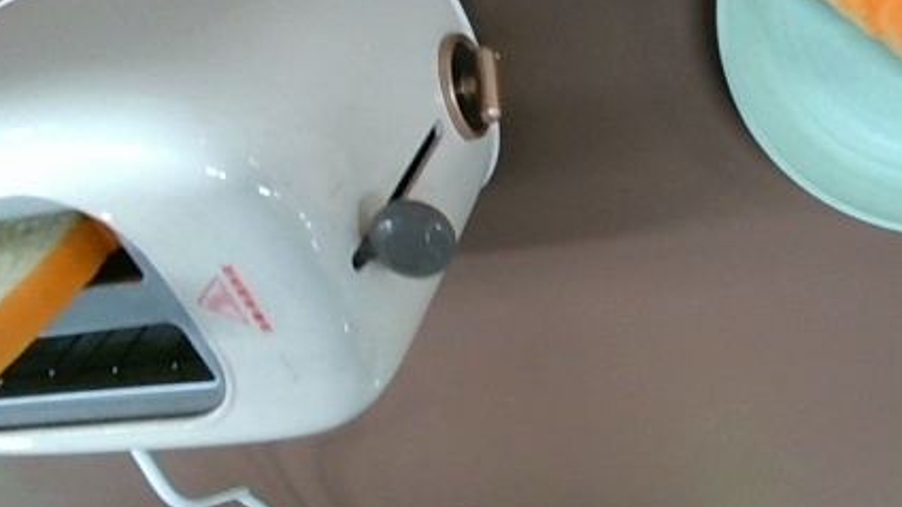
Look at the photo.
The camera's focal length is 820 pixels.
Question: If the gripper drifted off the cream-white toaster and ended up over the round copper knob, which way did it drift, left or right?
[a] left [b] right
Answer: b

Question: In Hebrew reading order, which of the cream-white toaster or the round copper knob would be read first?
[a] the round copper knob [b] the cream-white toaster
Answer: a

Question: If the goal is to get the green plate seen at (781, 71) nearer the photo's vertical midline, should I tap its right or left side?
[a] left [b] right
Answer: b

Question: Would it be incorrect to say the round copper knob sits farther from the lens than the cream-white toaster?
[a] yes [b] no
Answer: b

